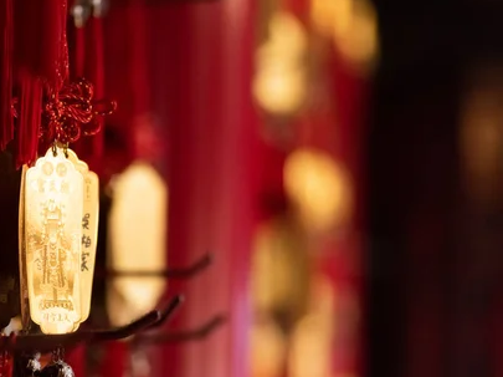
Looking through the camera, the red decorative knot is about 53.0cm away.
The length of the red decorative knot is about 2.8cm.
